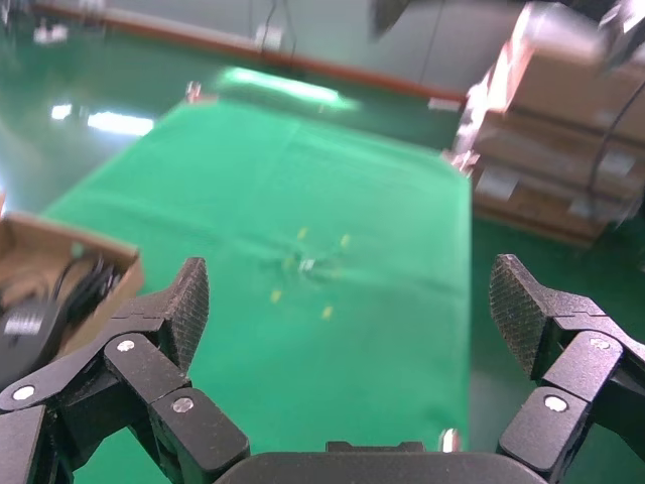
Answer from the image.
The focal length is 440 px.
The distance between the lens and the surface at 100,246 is 49 cm.
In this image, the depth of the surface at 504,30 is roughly 263 cm.
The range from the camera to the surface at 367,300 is 54 cm.
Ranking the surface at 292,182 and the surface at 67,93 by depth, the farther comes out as the surface at 67,93.
